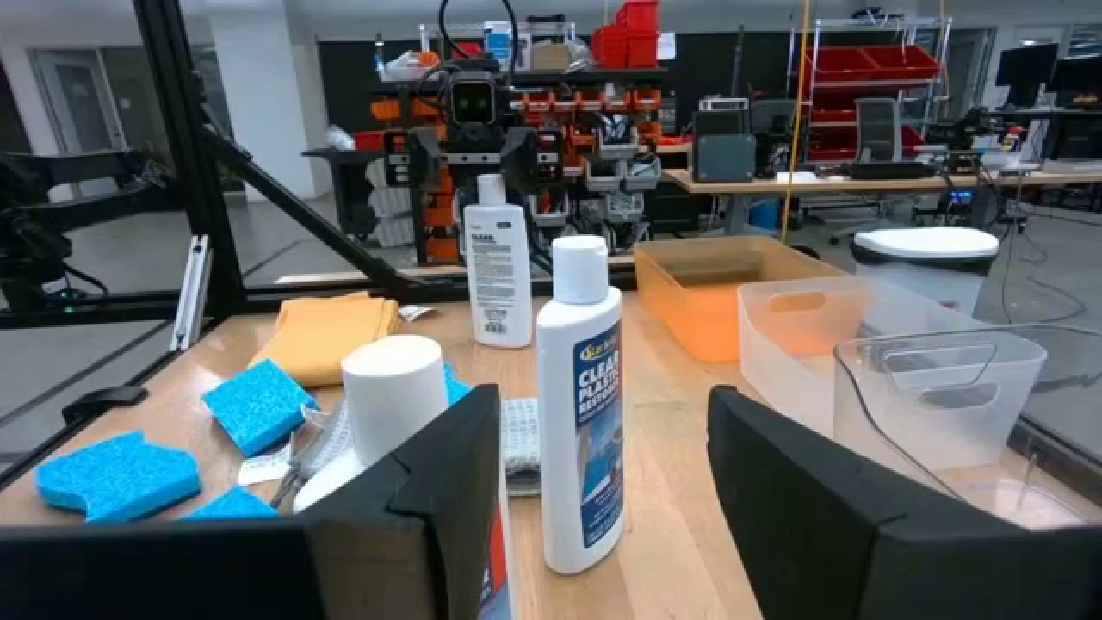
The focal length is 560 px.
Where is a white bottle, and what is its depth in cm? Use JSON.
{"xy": [579, 316], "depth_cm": 25.7}
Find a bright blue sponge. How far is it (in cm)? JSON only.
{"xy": [238, 505], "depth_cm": 33.6}
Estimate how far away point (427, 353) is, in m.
0.151
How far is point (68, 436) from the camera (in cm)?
45.4
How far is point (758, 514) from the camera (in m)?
0.083
